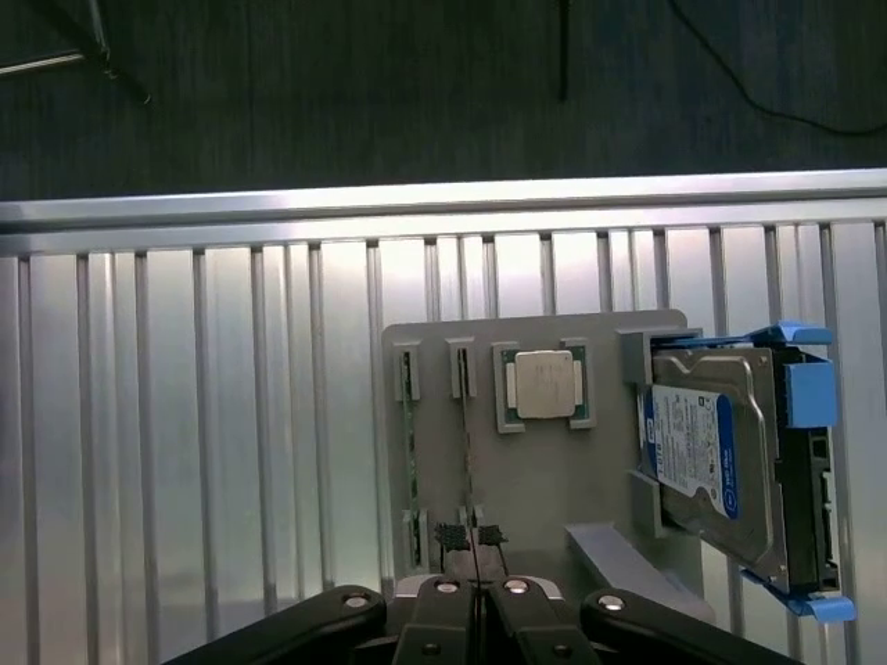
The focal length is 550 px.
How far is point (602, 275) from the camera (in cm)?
38.2
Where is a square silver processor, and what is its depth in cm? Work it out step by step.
Location: (543, 394)
Edges: (544, 351), (544, 417)
Apparent span = 417 - 351 = 66 px
Real span: about 4.3 cm
Distance from the camera = focal length * real span / apparent span = 550 * 4.3 / 66 = 35.8 cm
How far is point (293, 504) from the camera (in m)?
0.37
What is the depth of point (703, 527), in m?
0.28
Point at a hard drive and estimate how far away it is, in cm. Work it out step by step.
Location: (738, 474)
Edges: (727, 349), (742, 566)
Apparent span = sqrt((742 - 727)^2 + (566 - 349)^2) = 218 px
Real span: about 10.0 cm
Distance from the camera = focal length * real span / apparent span = 550 * 10.0 / 218 = 25.2 cm
